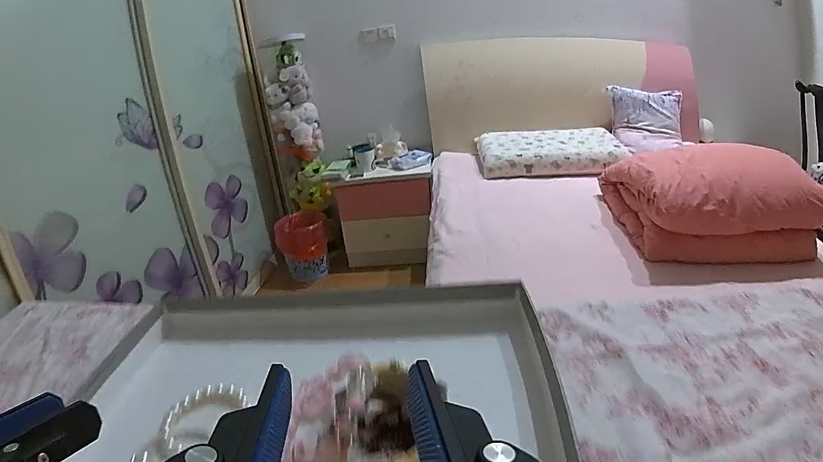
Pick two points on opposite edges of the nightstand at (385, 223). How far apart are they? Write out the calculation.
True size ≈ 45.8 cm
Edges: (380, 168), (390, 264)
Size in the image = √((390 − 380)² + (264 − 168)²) = 97 px
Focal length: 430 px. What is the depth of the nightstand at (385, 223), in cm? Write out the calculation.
Distance = focal length × true size / size in the image = 430 × 45.8 / 97 = 203.0 cm
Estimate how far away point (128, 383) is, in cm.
31.5
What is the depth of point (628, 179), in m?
1.012
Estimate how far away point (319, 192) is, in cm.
204.3
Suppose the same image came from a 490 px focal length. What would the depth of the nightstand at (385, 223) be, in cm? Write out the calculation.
Distance = focal length × true size / size in the image = 490 × 45.8 / 97 = 231.4 cm
